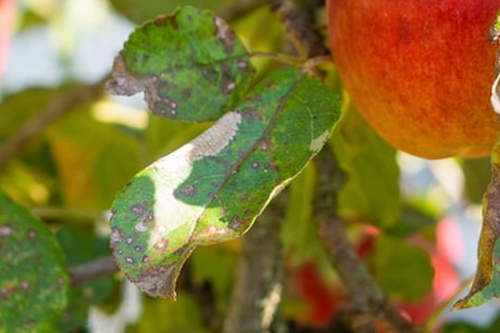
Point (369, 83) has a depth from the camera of 40.0 cm.
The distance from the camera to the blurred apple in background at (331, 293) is 70.1 cm.
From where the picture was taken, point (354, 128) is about 47.5 cm away.
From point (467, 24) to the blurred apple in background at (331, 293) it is 34.6 cm.
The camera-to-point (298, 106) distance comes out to 39.2 cm.
